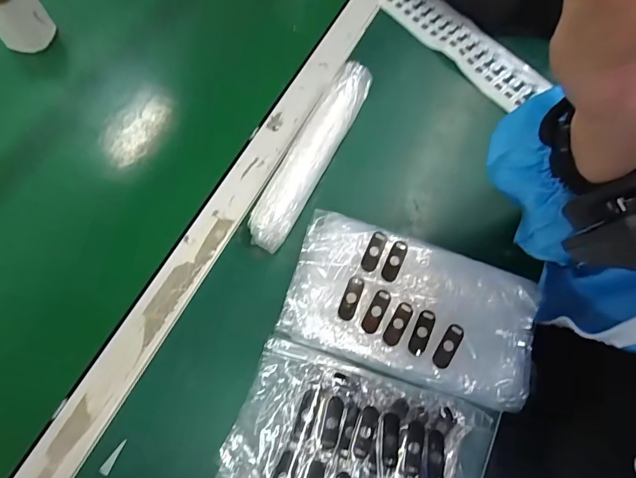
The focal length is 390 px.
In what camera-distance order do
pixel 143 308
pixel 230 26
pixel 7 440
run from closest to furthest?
1. pixel 143 308
2. pixel 7 440
3. pixel 230 26

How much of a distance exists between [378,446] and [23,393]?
389mm

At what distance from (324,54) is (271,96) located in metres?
0.213

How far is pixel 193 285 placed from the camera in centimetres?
37.2

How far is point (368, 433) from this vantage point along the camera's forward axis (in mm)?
322

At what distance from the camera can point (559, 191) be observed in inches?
8.69

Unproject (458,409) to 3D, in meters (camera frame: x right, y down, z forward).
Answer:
(0.121, 0.146, 0.333)

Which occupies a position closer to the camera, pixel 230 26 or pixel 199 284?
pixel 199 284

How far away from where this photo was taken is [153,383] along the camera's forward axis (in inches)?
13.58

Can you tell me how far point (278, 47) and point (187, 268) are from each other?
0.395 metres

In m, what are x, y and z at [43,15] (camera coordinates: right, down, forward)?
(-0.331, -0.269, 0.467)

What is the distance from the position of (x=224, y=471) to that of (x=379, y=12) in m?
0.555

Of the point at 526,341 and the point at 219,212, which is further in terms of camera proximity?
the point at 219,212

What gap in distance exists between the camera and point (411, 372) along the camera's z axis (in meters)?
0.334

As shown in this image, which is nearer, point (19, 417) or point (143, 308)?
point (143, 308)

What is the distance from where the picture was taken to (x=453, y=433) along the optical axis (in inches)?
12.83

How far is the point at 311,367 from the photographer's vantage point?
13.30 inches

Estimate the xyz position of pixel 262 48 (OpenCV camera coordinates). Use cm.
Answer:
(-8.5, -29.6, 60.1)

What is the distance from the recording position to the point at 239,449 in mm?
316

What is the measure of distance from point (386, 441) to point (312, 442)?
61 mm

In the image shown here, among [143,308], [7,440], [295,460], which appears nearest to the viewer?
[295,460]

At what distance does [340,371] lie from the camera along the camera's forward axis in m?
0.338

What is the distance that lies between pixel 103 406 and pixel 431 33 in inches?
22.21
